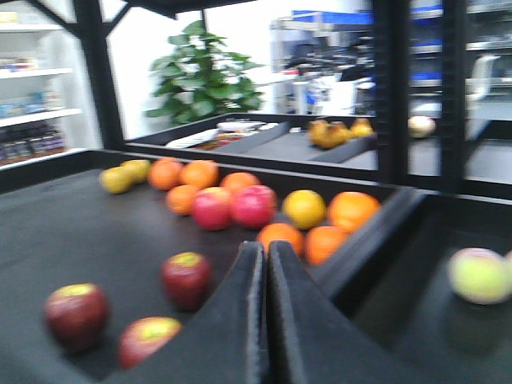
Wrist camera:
On the wrist cam picture, the red apple at pixel column 145, row 335 is away from where the fingers aim, vertically, by 260 millimetres down.
From the look of it, the red apple at pixel column 145, row 335 is 452 millimetres from the camera.
To grasp the red apple at pixel column 145, row 335, the jaws have to slide left.
